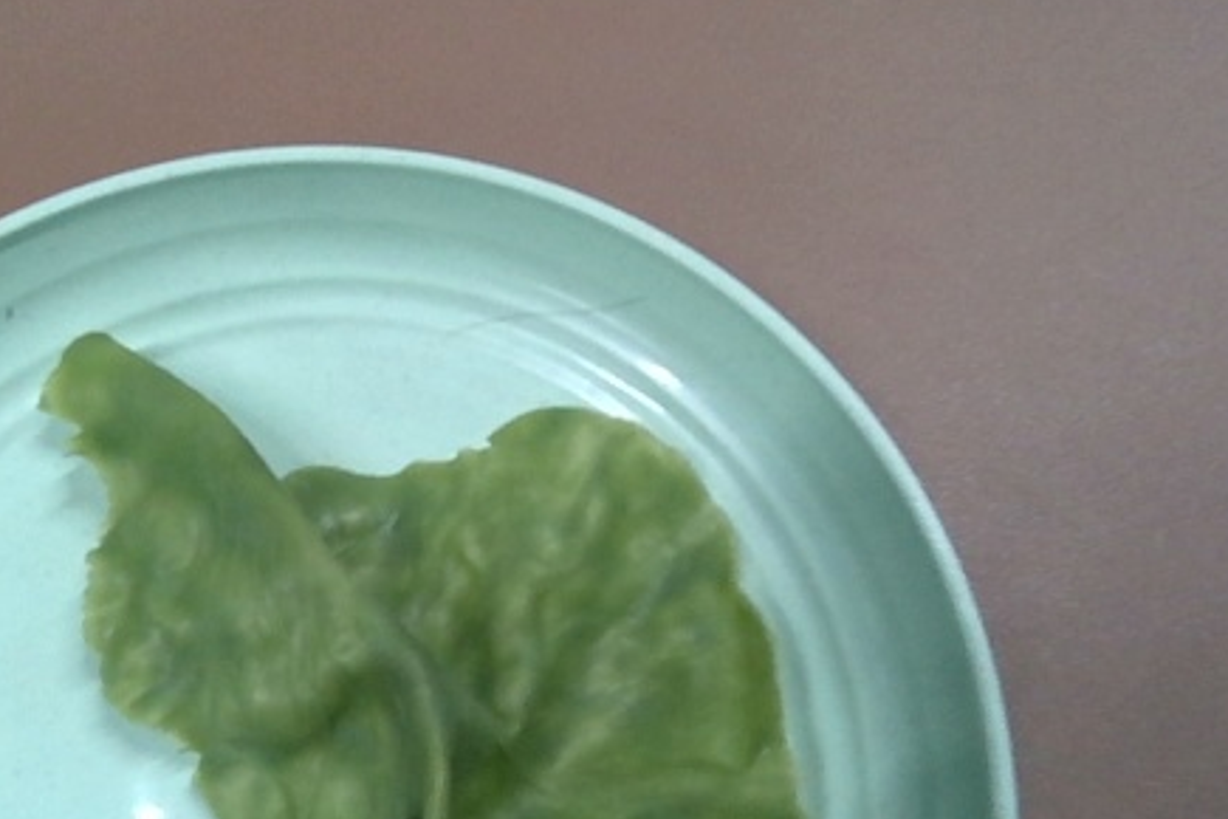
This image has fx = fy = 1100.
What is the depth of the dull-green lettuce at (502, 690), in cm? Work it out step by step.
True size ≈ 11.3 cm
Endpoints: (87, 625), (784, 734)
Size in pixels = √((784 − 87)² + (734 − 625)²) = 705 px
Distance = focal length × true size / size in pixels = 1100 × 11.3 / 705 = 17.6 cm
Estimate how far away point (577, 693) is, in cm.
16.9
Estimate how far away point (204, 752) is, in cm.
17.2
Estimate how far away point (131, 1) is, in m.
0.241
